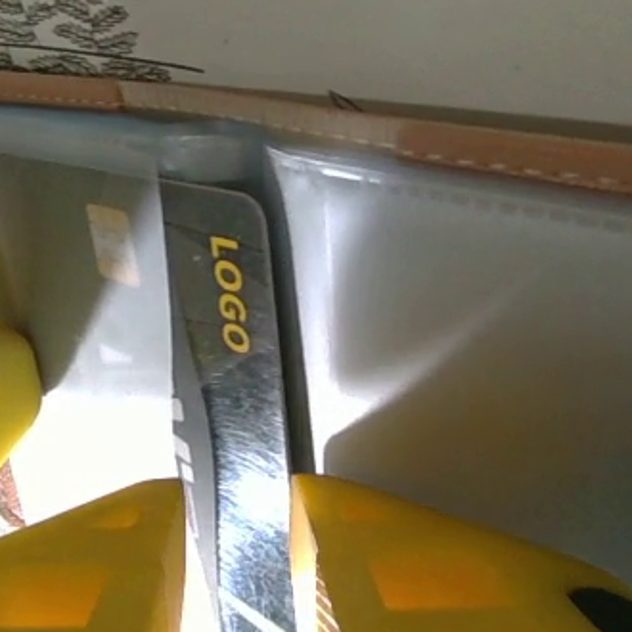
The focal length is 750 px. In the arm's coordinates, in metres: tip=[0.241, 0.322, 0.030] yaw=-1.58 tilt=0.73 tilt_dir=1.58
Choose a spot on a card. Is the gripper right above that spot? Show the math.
Card: pixel (228, 324)
Going straight down, the gripper lands at: (280, 474)
Gap right in the picture ≈ -0.007 m
Gap up in the picture ≈ 0.021 m
Picture right, in the arm's axes = (cos(yaw), sin(yaw)) = (cos(-1.58), sin(-1.58)) = (-0.009, -1.000)
Picture up, in the arm's axes = (-sin(yaw), cos(yaw)) = (1.000, -0.009)
Move = gap right * picture right + gap up * picture up = -0.007 * (-0.009, -1.000) + 0.021 * (1.000, -0.009) = (0.021, 0.007) m
Goal = tip + move = (0.241, 0.322) + (0.021, 0.007) = (0.262, 0.329) m
Length of the move = sqrt(0.021^2 + 0.007^2) = 0.022 m
Lined up (within 0.02 m)? 0.022 >= 0.02, so no
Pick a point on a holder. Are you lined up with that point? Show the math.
Holder: pixel (569, 161)
Going straight down, the gripper lands at: (280, 474)
Gap right in the picture ≈ 0.027 m
Gap up in the picture ≈ 0.048 m
Picture right, in the arm's axes = (cos(yaw), sin(yaw)) = (cos(-1.58), sin(-1.58)) = (-0.009, -1.000)
Picture up, in the arm's axes = (-sin(yaw), cos(yaw)) = (1.000, -0.009)
Move = gap right * picture right + gap up * picture up = 0.027 * (-0.009, -1.000) + 0.048 * (1.000, -0.009) = (0.048, -0.027) m
Goal = tip + move = (0.241, 0.322) + (0.048, -0.027) = (0.289, 0.295) m
Length of the move = sqrt(0.048^2 + (-0.027)^2) = 0.055 m
Lined up (within 0.02 m)? 0.055 >= 0.02, so no
